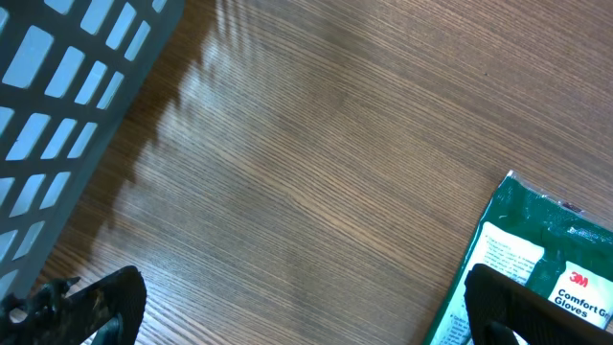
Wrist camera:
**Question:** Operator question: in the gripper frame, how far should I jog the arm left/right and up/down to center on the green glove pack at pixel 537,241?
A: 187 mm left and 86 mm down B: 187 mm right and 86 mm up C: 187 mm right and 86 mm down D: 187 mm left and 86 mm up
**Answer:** C

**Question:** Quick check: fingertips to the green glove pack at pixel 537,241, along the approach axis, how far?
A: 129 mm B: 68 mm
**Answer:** A

